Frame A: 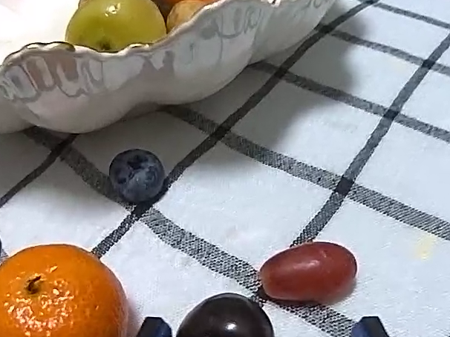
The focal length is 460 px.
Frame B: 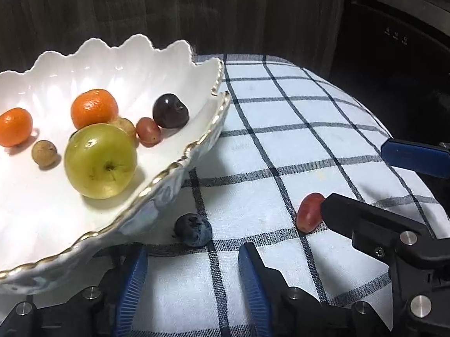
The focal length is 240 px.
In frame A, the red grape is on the right.
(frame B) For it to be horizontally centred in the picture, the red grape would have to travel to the left.
